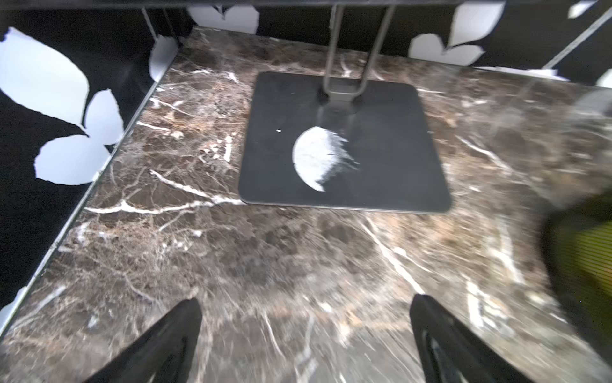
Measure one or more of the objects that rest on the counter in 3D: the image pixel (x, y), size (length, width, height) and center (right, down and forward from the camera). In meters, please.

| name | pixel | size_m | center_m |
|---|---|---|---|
| black metal stand | [327, 141] | [0.290, 0.249, 0.019] | [0.049, -0.113, 0.312] |

